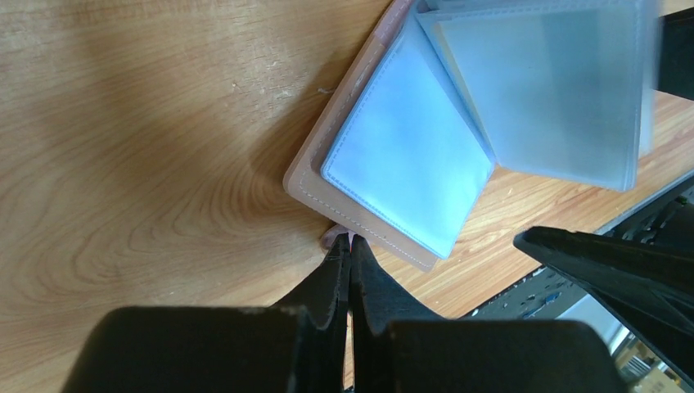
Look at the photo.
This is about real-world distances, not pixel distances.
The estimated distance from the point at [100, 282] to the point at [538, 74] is 15.4 cm.
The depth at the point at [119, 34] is 8.4 cm.
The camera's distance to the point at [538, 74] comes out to 11.2 cm.
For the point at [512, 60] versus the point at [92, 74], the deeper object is the point at [512, 60].
